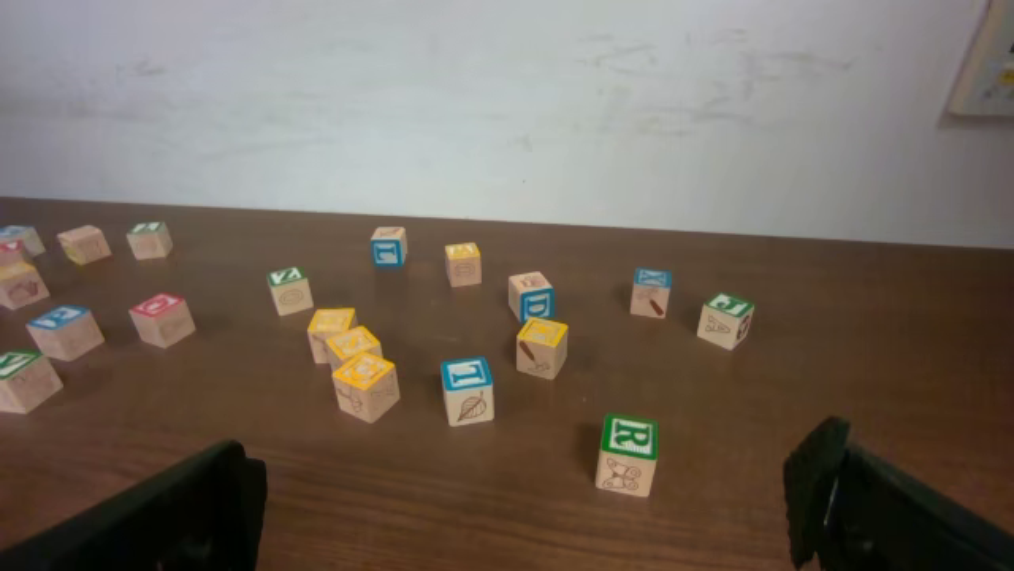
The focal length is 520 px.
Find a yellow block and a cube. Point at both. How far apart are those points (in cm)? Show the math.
Yellow block: pixel (544, 332), depth ≈ 38.3 cm
Cube: pixel (65, 332), depth ≈ 40.3 cm
Offset in the image plane ≈ 37.7 cm
Depth offset = 40.3 − 38.3 = 2.0 cm
Straight-line distance = √(offset in the image plane² + depth offset²) = √(37.7² + 2.0²) = 37.8 cm
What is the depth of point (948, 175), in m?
0.550
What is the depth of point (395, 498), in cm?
29.3
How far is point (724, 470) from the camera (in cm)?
30.9
